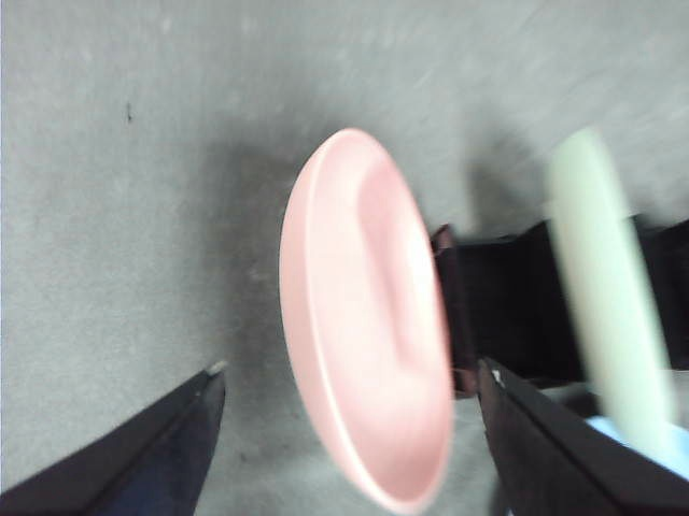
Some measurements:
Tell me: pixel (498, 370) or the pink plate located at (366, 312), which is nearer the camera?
pixel (498, 370)

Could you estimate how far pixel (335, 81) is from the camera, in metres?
around 0.410 metres

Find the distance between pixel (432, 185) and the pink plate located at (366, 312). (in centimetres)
around 15.0 centimetres

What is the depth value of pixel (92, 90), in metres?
around 0.370 metres

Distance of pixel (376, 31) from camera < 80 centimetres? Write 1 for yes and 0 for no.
1

